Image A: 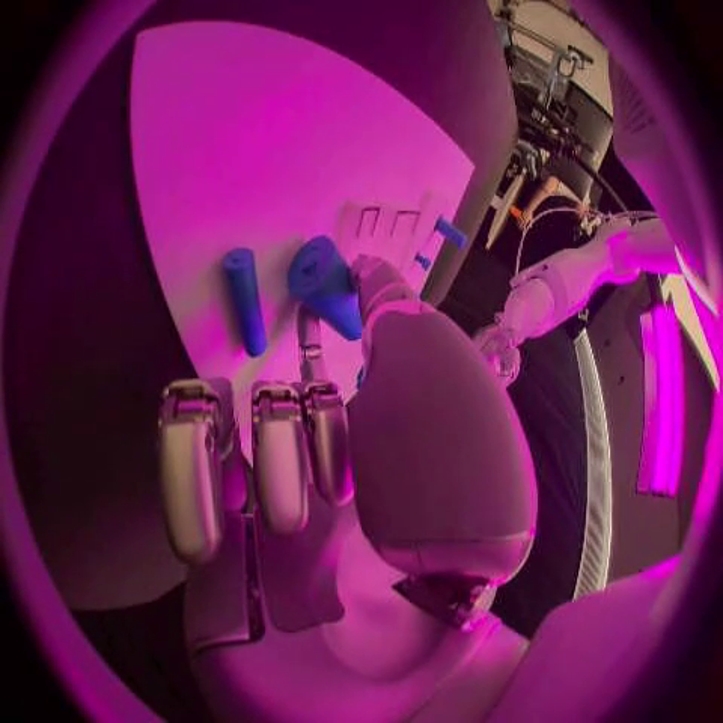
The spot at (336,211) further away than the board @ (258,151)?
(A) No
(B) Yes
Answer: B
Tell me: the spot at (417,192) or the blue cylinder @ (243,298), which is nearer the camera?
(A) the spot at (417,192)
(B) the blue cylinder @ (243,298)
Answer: B
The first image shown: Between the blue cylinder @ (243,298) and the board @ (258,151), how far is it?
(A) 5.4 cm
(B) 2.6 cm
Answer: A
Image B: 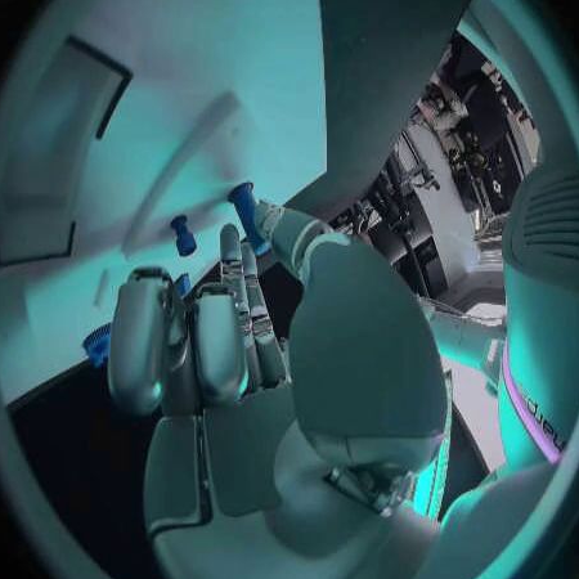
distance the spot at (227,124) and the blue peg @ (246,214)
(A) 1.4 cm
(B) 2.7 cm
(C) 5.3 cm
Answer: C
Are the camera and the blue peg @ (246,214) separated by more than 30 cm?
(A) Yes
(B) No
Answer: B
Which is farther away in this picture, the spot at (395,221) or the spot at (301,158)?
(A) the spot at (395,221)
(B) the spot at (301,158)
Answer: A
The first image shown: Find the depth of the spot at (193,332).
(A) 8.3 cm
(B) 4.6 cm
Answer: A
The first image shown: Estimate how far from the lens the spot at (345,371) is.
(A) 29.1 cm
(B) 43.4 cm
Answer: A
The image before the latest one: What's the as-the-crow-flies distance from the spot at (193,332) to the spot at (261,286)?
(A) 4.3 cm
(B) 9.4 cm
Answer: A
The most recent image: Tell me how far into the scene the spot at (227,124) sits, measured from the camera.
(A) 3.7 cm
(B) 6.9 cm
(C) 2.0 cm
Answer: B
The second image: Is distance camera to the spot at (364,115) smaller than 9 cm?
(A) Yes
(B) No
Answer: B
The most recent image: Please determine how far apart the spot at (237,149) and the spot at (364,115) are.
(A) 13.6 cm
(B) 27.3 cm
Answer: A
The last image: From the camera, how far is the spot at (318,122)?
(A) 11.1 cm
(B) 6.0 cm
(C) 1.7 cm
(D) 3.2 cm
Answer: A
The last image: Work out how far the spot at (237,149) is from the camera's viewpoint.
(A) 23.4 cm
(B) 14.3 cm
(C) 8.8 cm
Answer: C
